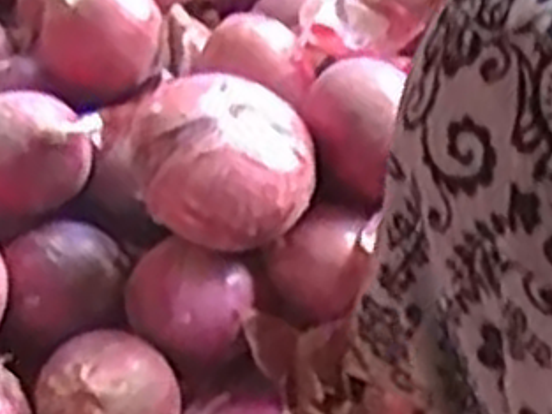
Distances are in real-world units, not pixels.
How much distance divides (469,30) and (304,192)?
426mm

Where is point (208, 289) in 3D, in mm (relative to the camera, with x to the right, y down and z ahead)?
(-38, 48, 741)

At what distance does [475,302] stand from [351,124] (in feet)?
1.425

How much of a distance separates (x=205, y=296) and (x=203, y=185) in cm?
6.9

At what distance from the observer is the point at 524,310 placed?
302mm

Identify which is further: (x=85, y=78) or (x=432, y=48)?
(x=85, y=78)

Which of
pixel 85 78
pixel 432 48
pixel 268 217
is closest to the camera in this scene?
pixel 432 48

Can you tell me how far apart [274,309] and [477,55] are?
0.487 meters

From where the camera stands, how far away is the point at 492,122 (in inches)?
11.89

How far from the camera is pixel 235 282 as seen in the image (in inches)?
29.76

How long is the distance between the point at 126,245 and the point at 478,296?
489 mm

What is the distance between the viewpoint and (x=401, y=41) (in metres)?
0.843

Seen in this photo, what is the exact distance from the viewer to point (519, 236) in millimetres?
295

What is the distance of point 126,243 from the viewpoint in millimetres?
792

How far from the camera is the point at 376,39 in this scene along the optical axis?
857 mm

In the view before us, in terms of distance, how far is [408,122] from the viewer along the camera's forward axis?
32.9 cm

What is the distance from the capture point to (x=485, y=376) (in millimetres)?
336

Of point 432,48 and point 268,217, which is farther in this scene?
point 268,217

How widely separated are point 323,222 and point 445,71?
437 millimetres

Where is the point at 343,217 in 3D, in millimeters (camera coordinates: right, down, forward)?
(39, 6, 752)

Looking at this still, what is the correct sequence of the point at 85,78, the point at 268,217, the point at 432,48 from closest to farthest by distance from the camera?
the point at 432,48 → the point at 268,217 → the point at 85,78

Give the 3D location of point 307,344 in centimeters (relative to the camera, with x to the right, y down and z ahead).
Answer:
(1.9, 8.2, 76.1)
